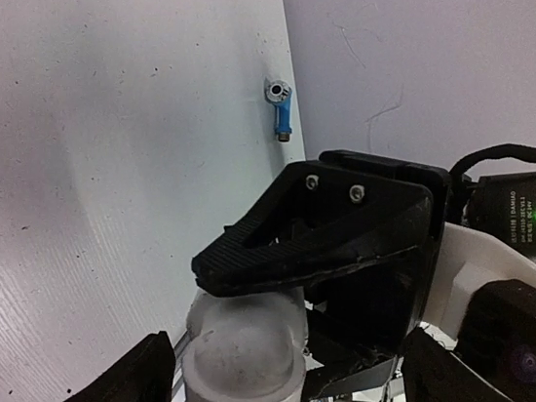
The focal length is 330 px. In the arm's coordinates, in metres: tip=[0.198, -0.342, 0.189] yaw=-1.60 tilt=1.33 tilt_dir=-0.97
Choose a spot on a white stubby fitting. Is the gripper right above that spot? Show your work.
White stubby fitting: at (244, 355)
Spot straight below the gripper: (293, 351)
Error right in the image ≈ -0.025 m
Error up in the image ≈ 0.006 m
Image right, in the arm's axes = (cos(yaw), sin(yaw)) = (cos(-1.60), sin(-1.60)) = (-0.029, -1.000)
Image up, in the arm's axes = (-sin(yaw), cos(yaw)) = (1.000, -0.029)
Move = error right × image right + error up × image up = -0.025 × (-0.029, -1.000) + 0.006 × (1.000, -0.029) = (0.007, 0.025) m
New position = tip + move = (0.198, -0.342) + (0.007, 0.025) = (0.205, -0.317) m
Distance to move = √(0.007² + 0.025²) = 0.026 m
Lined up (within 0.02 m)? 0.026 ≥ 0.02, so no
